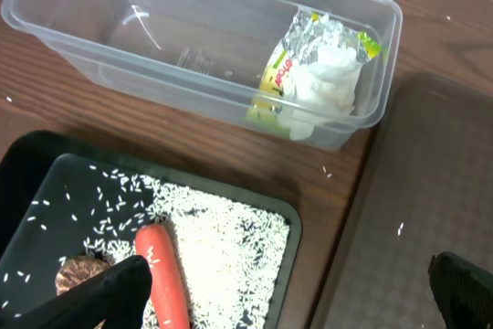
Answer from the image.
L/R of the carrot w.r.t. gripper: Left
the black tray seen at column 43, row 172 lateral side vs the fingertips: Left
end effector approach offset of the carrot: 12.7 cm
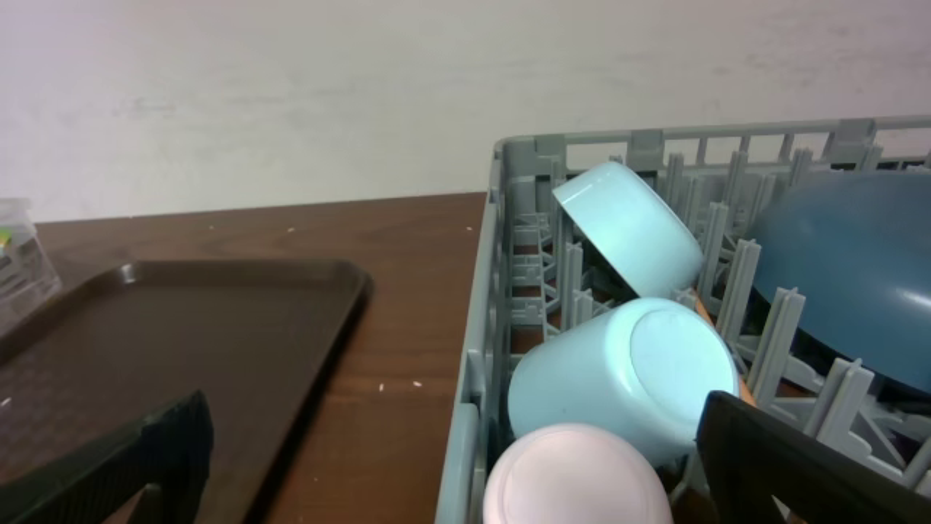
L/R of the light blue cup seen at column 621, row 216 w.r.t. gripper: Right
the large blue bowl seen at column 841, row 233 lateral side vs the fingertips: Right
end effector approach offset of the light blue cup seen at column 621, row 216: 20.4 cm
